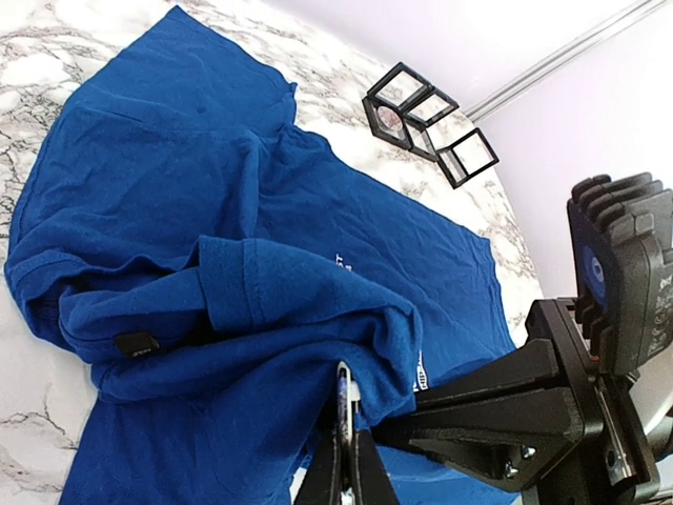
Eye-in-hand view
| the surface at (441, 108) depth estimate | 516 millimetres |
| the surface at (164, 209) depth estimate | 214 millimetres |
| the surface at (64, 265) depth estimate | 147 millimetres |
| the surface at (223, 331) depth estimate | 118 millimetres |
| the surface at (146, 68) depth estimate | 241 millimetres |
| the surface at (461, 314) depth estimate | 406 millimetres |
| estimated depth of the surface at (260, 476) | 116 millimetres |
